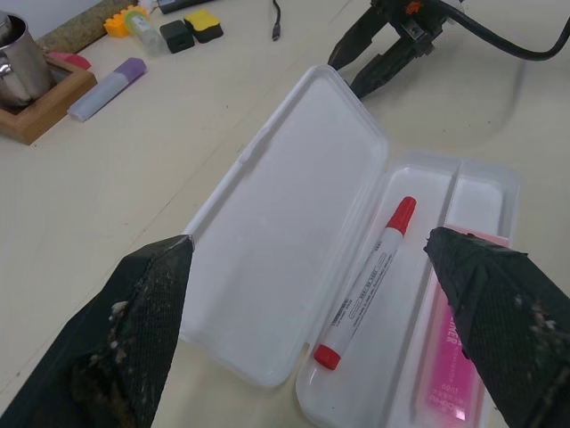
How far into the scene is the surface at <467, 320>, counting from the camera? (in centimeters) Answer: 8.2 cm
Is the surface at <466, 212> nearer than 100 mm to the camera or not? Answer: no
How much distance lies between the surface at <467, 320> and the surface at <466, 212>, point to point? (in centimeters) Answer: 18.0 cm
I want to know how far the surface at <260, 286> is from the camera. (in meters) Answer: 0.189 m
